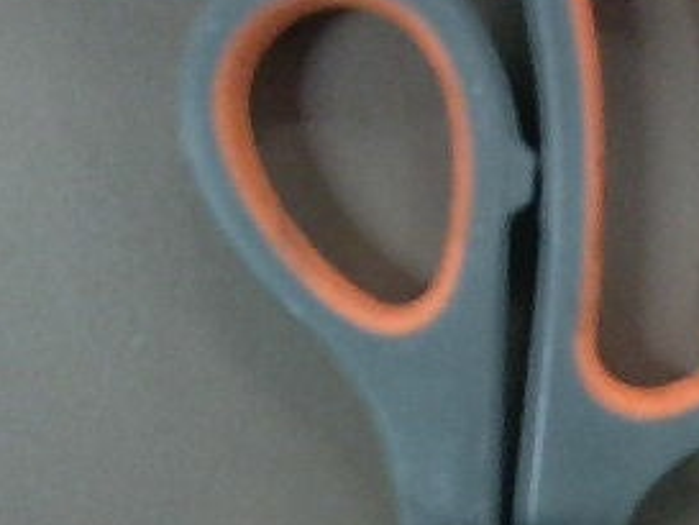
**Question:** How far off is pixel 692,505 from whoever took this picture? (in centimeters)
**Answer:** approximately 16.0 cm

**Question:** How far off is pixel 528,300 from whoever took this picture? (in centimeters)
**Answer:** approximately 15.8 cm

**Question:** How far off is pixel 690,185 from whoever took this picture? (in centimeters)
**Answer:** approximately 15.9 cm

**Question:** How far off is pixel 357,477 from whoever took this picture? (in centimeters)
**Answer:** approximately 16.7 cm

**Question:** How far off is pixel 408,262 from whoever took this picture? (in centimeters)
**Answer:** approximately 16.4 cm

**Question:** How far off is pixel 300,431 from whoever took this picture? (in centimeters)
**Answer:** approximately 16.7 cm

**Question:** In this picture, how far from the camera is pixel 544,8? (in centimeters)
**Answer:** approximately 15.2 cm

